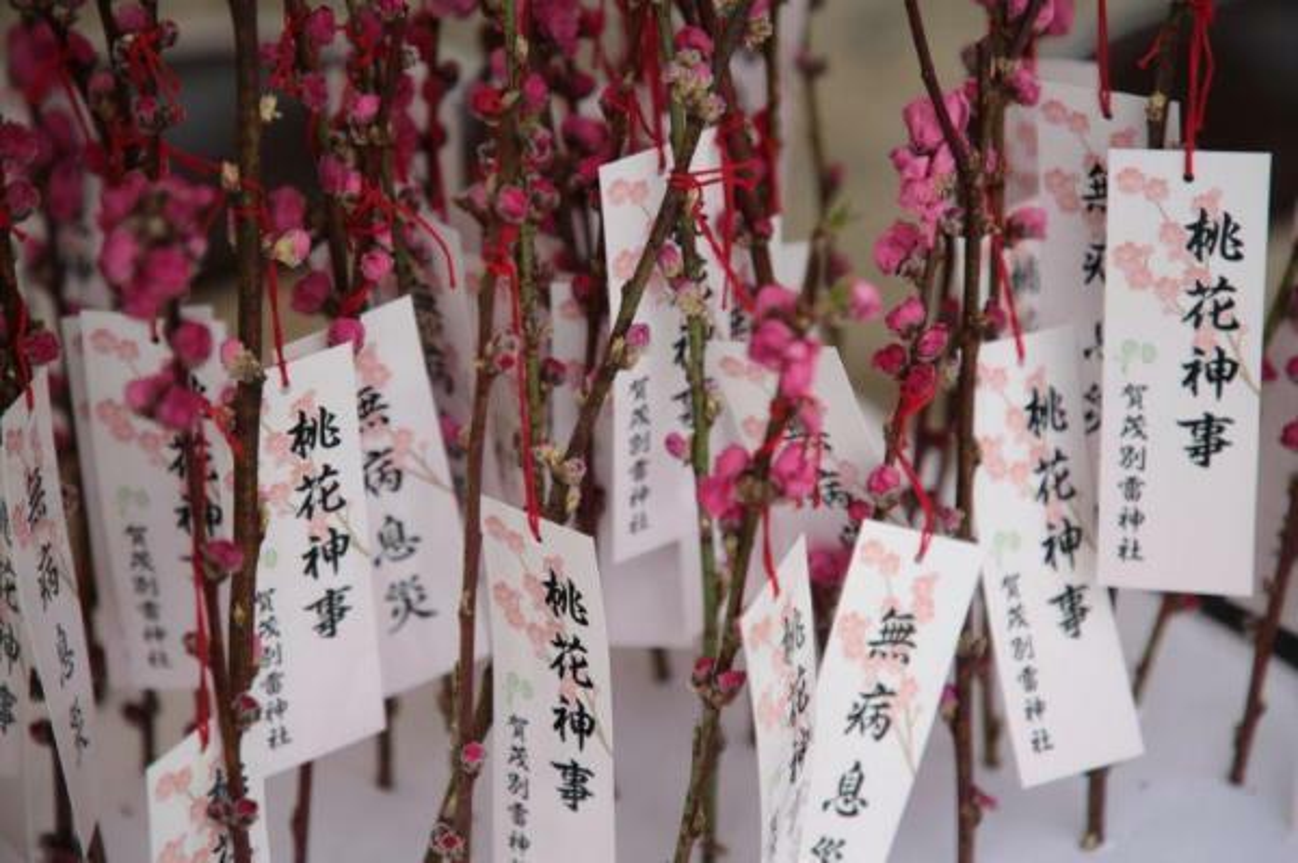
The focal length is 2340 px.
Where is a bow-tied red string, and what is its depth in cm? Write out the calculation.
Position in the image: (511, 275)
Edges: (500, 226), (537, 539)
Size in the image = sqrt((537 - 500)**2 + (539 - 226)**2) = 315 px
Real size ~ 6.4 cm
Distance = focal length * real size / size in the image = 2340 * 6.4 / 315 = 47.5 cm
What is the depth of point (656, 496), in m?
0.550
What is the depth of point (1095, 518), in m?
0.538
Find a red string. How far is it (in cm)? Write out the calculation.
Position in the image: (197, 598)
Edges: (197, 429), (206, 745)
Size in the image = sqrt((206 - 197)**2 + (745 - 429)**2) = 316 px
Real size ~ 6.1 cm
Distance = focal length * real size / size in the image = 2340 * 6.1 / 316 = 45.2 cm
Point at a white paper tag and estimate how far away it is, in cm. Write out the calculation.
Position in the image: (1048, 565)
Edges: (1013, 340), (1074, 773)
Size in the image = sqrt((1074 - 1013)**2 + (773 - 340)**2) = 437 px
Real size ~ 9.9 cm
Distance = focal length * real size / size in the image = 2340 * 9.9 / 437 = 53.0 cm
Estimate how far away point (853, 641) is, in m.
0.482
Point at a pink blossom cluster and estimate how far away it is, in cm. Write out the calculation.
Position in the image: (152, 239)
Edges: (135, 316), (167, 176)
Size in the image = sqrt((167 - 135)**2 + (316 - 176)**2) = 144 px
Real size ~ 2.4 cm
Distance = focal length * real size / size in the image = 2340 * 2.4 / 144 = 39.0 cm
